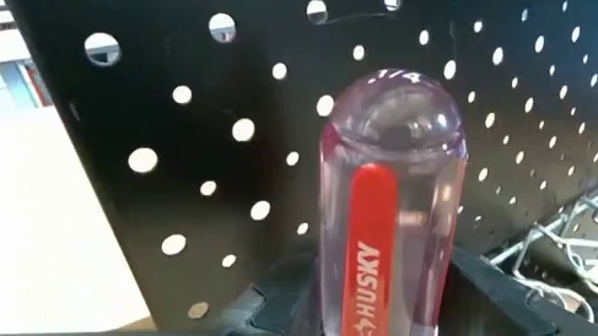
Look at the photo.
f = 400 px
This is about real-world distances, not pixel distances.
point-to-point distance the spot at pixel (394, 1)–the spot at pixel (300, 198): 66 mm
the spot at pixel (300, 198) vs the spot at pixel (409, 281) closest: the spot at pixel (409, 281)
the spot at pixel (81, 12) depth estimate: 85 mm
